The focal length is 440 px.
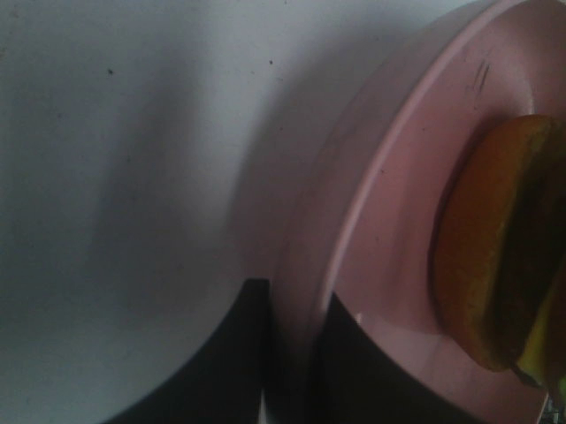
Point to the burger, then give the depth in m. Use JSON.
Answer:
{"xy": [500, 248], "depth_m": 0.134}

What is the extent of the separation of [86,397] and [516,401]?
154 millimetres

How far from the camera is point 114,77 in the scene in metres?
0.124

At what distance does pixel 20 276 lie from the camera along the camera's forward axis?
11.5 centimetres

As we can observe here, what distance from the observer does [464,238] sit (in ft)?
0.464

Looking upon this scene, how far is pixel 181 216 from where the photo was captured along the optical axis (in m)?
0.142

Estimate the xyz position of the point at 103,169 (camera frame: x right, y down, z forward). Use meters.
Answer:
(-0.050, -0.007, 0.125)

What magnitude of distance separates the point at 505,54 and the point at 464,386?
11.9cm

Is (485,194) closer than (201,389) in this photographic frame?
No

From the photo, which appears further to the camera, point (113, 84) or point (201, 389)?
point (113, 84)

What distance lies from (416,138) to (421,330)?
0.222ft

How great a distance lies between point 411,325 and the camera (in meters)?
0.150

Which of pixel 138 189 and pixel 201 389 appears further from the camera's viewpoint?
pixel 138 189

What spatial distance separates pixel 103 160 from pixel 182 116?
0.091ft

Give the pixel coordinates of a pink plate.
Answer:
(380, 222)

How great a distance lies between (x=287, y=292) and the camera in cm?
9.3

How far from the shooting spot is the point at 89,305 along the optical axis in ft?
0.415

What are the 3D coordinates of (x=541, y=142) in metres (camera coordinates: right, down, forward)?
(0.078, -0.016, 0.135)

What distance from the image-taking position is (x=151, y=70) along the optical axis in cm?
13.0
